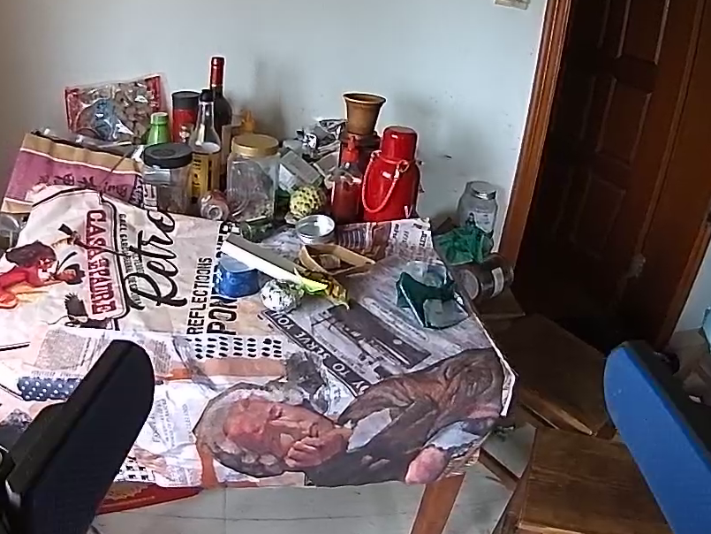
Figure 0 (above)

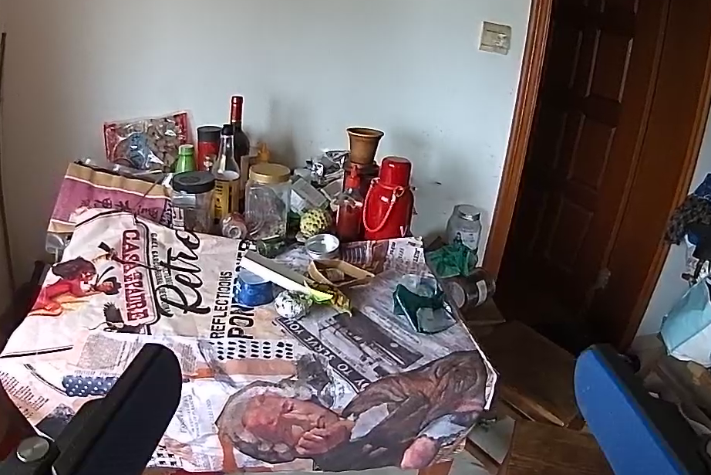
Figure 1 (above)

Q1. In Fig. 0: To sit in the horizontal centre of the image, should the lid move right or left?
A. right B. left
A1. A.

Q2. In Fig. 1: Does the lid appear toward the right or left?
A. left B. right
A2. A.

